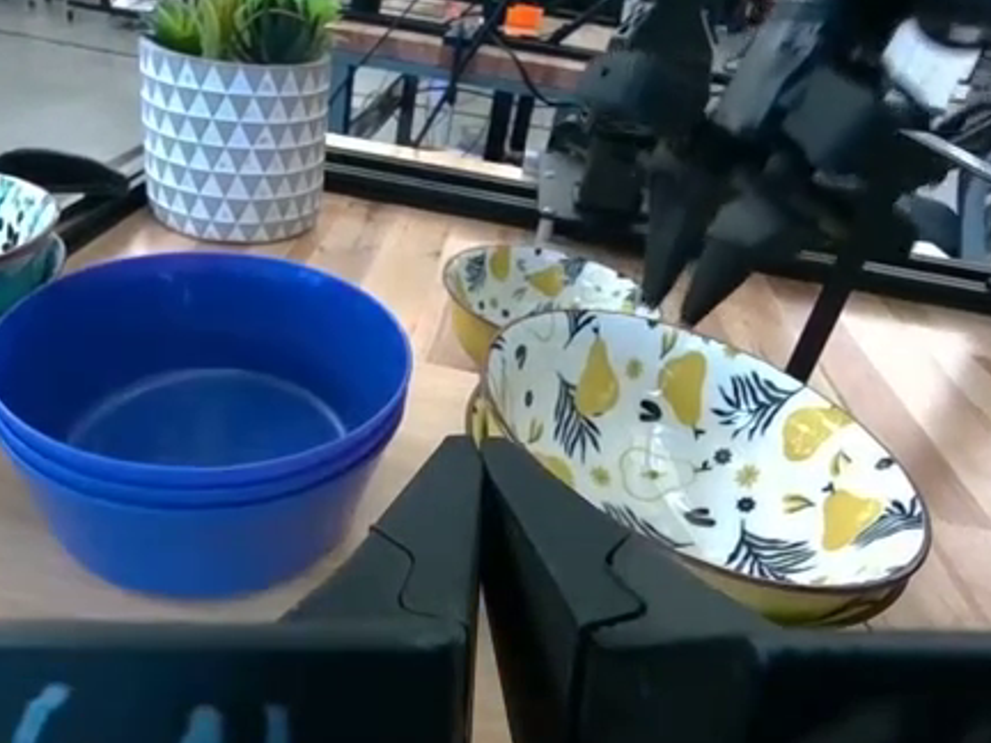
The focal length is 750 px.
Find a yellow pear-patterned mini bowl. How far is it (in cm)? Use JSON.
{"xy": [687, 436], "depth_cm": 25.0}
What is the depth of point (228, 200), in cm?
51.3
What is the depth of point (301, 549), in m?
0.21
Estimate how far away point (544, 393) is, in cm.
24.1
